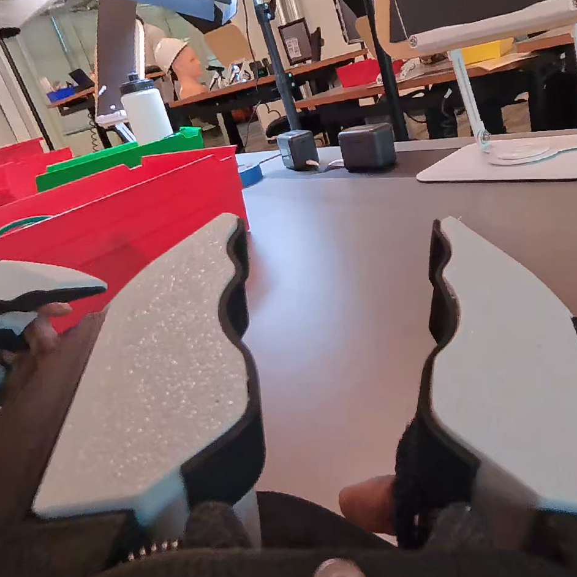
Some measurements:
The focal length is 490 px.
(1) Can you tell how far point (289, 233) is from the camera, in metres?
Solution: 0.558 m.
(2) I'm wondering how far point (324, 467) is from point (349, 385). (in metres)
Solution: 0.057 m.
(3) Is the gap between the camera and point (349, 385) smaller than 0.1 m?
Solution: No.
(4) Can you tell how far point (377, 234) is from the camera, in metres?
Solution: 0.475 m.
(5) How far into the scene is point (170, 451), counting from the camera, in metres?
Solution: 0.072 m.
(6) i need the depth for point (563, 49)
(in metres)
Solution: 1.524 m.
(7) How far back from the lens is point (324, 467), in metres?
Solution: 0.236 m.
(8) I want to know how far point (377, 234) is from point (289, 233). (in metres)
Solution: 0.120 m.
